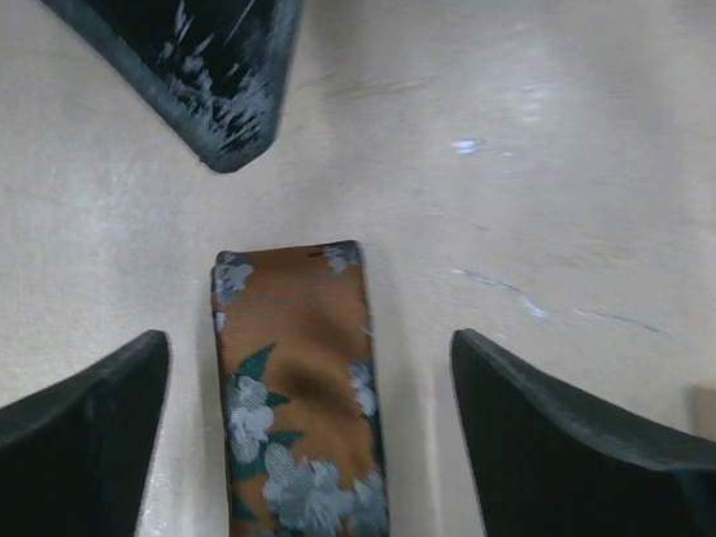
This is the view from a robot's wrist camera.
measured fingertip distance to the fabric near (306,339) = 16 mm
